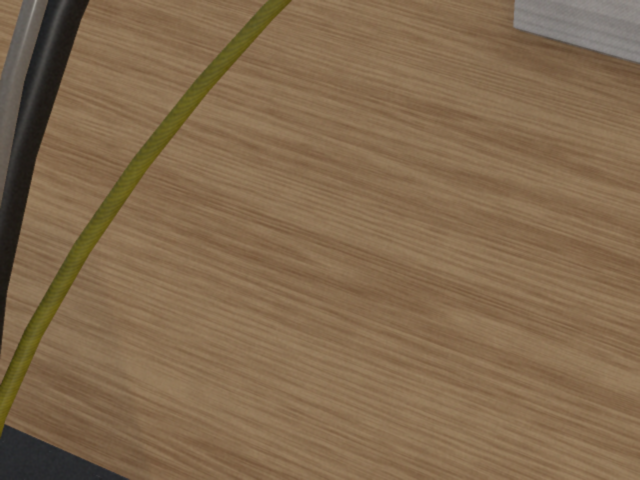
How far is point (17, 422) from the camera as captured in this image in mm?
473

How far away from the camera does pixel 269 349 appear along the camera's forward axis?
19.49 inches

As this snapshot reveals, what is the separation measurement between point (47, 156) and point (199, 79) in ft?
0.686

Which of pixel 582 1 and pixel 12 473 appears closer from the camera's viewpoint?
pixel 12 473

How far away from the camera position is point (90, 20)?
0.642 m

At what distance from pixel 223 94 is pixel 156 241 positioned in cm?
8.3

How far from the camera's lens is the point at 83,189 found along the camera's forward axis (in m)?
0.558

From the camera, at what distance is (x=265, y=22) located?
385 mm

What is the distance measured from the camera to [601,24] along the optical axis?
61.0cm

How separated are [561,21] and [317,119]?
0.096m

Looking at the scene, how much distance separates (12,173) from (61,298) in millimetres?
30

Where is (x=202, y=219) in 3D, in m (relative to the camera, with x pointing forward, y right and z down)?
(0.544, -0.036, -0.006)

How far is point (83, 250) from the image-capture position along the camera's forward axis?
1.166ft

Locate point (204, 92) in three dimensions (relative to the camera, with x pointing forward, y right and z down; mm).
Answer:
(373, -24, -31)

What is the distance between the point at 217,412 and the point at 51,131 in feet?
0.488

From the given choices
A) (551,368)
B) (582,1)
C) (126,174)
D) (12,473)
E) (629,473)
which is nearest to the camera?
(126,174)

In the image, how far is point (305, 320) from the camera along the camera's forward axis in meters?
0.505

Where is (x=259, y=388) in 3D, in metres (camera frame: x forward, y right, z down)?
(0.482, -0.016, 0.040)

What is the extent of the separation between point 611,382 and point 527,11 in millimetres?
183

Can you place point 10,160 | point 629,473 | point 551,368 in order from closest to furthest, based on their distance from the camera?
point 10,160 < point 629,473 < point 551,368

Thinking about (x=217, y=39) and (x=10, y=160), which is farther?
(x=217, y=39)

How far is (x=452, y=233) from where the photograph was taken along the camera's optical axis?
1.761 feet
